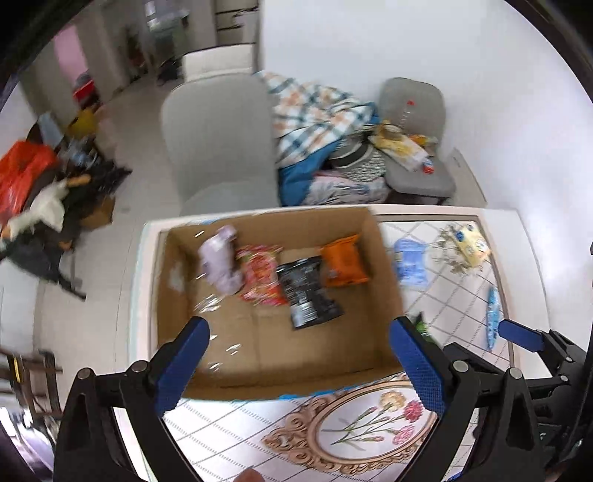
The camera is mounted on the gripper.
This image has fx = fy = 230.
**which is nearer, the surface at <124, 242> or the surface at <357, 165>
Options: the surface at <124, 242> | the surface at <357, 165>**
the surface at <357, 165>

**which is nearer, the surface at <230, 126> or the surface at <240, 163>
Options: the surface at <240, 163> | the surface at <230, 126>**
the surface at <230, 126>

**which is nearer, the surface at <267, 277> or the surface at <354, 88>
Options: the surface at <267, 277> | the surface at <354, 88>**
the surface at <267, 277>

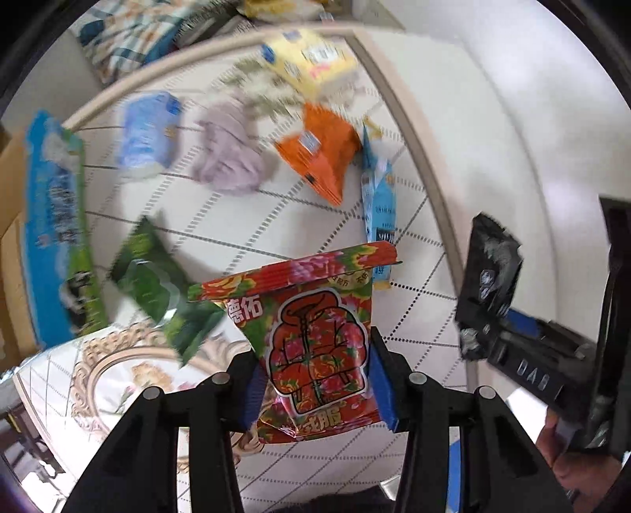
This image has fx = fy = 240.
**which is nearer, the surface at <278, 332> or the surface at <223, 272>
Options: the surface at <223, 272> | the surface at <278, 332>**
the surface at <278, 332>

**which is nearer, the surface at <294, 316> or the surface at <229, 148>
Options: the surface at <294, 316> | the surface at <229, 148>**
the surface at <294, 316>

**which is nearer, the surface at <511, 205> or the surface at <156, 97>
Options: the surface at <156, 97> | the surface at <511, 205>**
the surface at <156, 97>

